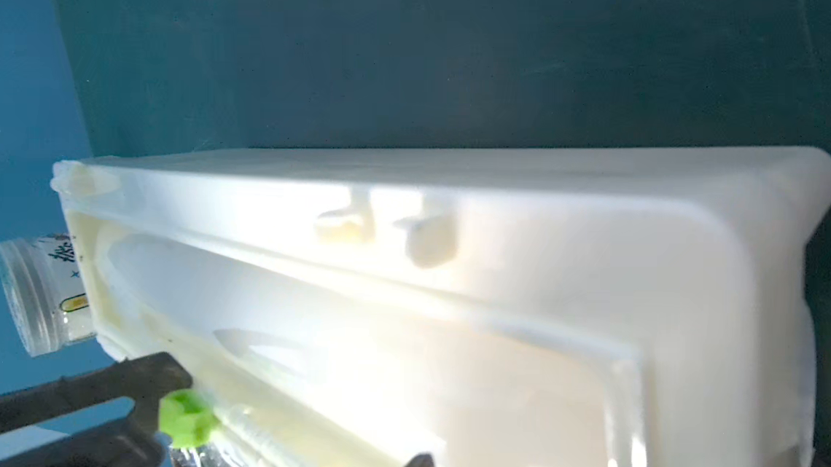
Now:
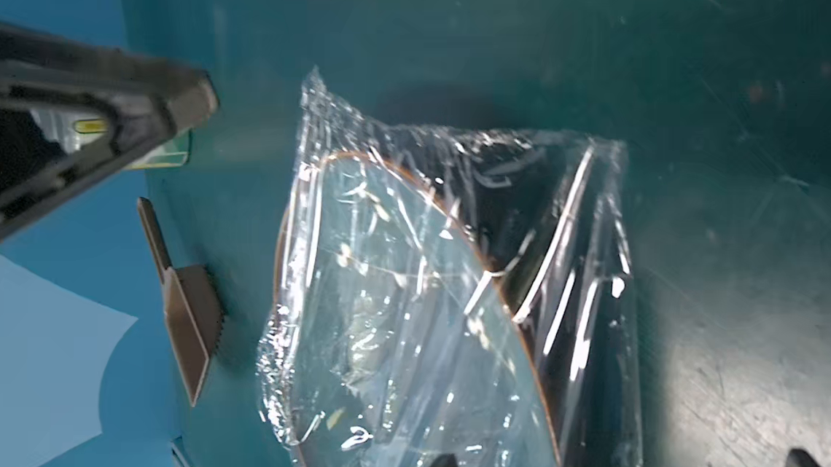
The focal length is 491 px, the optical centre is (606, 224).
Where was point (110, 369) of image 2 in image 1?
out of view
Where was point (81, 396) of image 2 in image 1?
out of view
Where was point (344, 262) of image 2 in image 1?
out of view
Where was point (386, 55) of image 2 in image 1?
hidden
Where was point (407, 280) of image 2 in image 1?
out of view
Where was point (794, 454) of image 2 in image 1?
on the gripper
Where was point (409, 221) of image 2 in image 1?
out of view
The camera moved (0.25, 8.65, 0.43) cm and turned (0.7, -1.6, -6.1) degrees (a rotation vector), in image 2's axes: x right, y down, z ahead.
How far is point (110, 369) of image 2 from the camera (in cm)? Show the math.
Same point in image 1: out of view, so can't triangulate
Depth by eye ≈ 57.5 cm
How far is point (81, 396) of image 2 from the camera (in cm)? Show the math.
Same point in image 1: out of view, so can't triangulate
Depth by eye ≈ 56.1 cm
